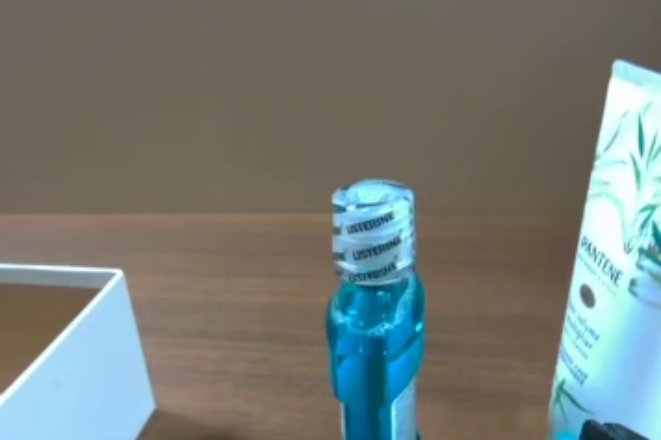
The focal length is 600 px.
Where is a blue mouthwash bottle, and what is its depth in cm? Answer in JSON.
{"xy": [374, 379], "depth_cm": 22.3}
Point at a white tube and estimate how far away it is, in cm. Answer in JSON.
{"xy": [643, 283], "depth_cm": 20.7}
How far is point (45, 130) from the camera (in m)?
0.65
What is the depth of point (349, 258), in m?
0.23
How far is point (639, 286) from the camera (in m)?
0.21
